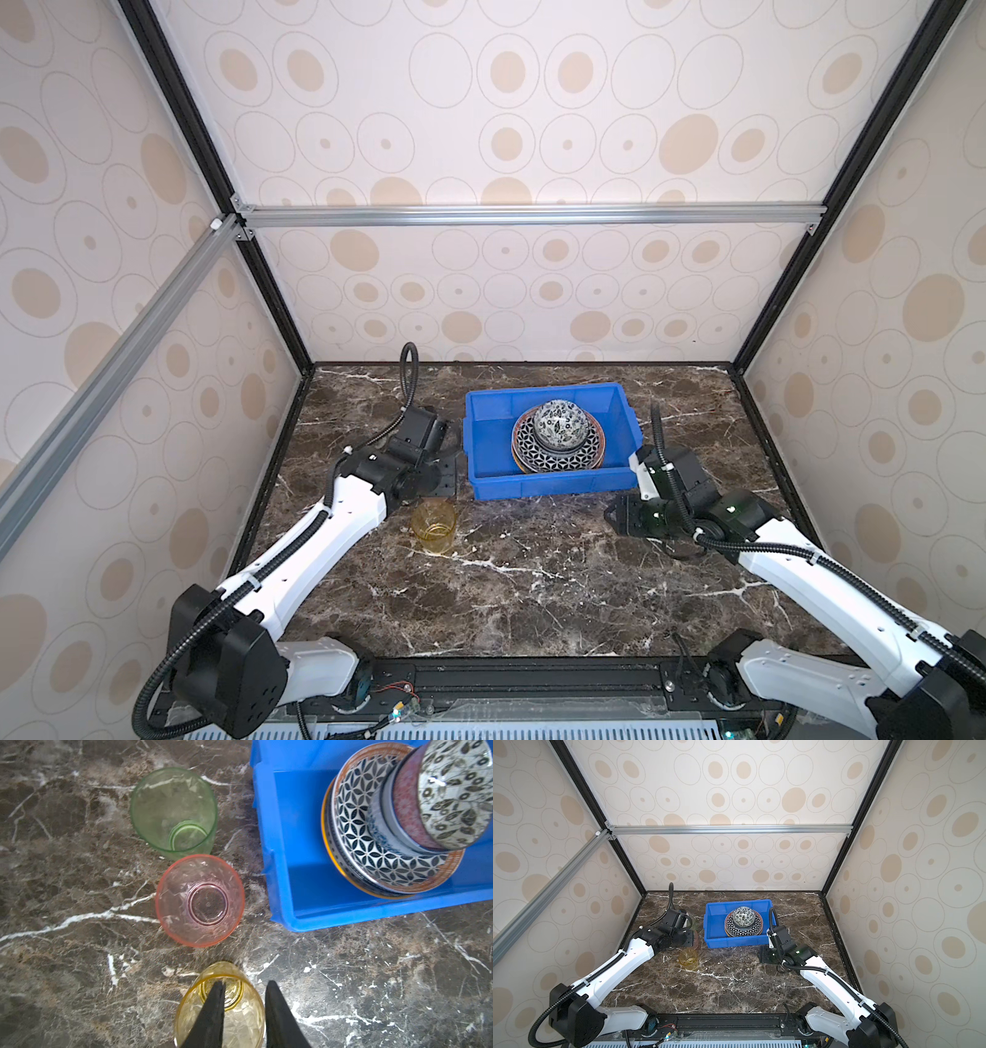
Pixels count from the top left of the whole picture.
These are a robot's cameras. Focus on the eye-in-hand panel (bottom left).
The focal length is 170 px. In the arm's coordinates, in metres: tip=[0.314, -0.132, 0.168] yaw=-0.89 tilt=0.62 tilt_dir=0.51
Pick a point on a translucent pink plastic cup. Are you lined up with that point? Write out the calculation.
Translucent pink plastic cup: at (199, 902)
Spot straight below the gripper: (229, 948)
Error right in the image ≈ -0.042 m
Error up in the image ≈ 0.062 m
Image right, in the arm's axes = (cos(yaw), sin(yaw)) = (cos(-0.89), sin(-0.89)) = (0.629, -0.777)
Image up, in the arm's axes = (-sin(yaw), cos(yaw)) = (0.777, 0.629)
Move = error right × image right + error up × image up = -0.042 × (0.629, -0.777) + 0.062 × (0.777, 0.629) = (0.022, 0.072) m
Goal = tip + move = (0.314, -0.132) + (0.022, 0.072) = (0.336, -0.060) m
Distance to move = √(0.022² + 0.072²) = 0.075 m
Lined up (within 0.02 m)? 0.075 ≥ 0.02, so no
